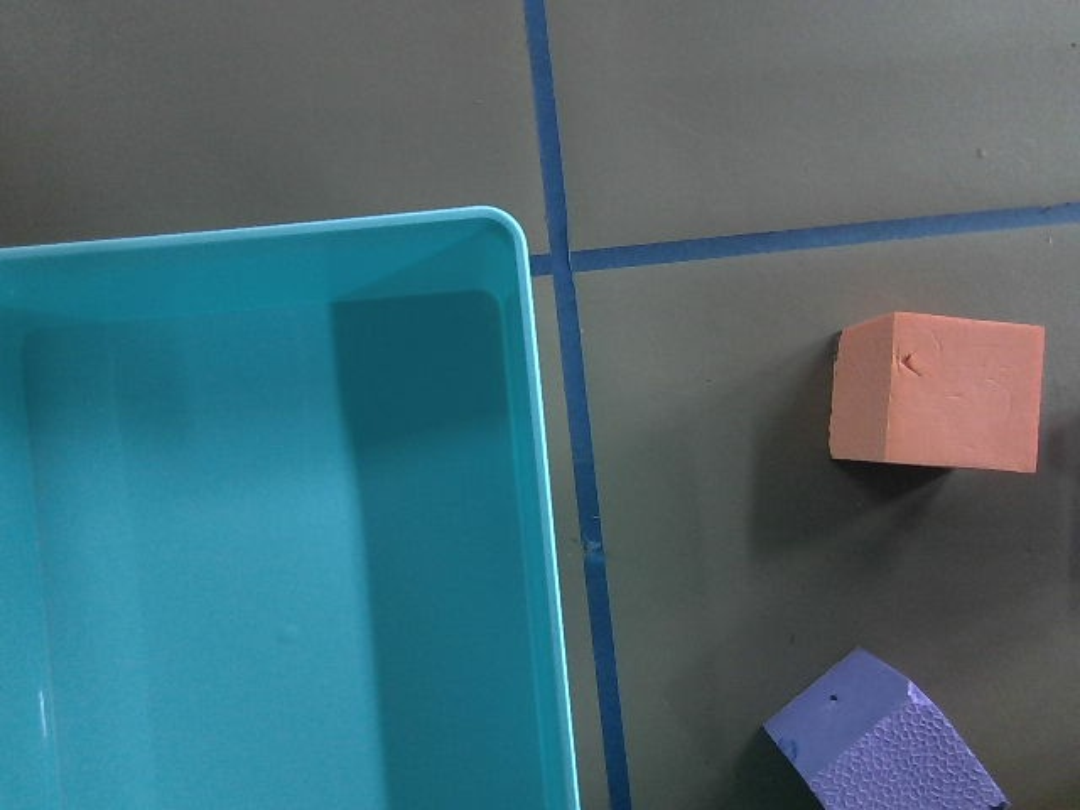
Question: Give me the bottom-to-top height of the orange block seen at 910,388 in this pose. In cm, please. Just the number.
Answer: 6.0

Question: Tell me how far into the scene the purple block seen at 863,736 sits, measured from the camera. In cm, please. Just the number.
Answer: 32.1

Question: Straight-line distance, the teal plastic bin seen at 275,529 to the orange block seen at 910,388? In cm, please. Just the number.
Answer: 28.8

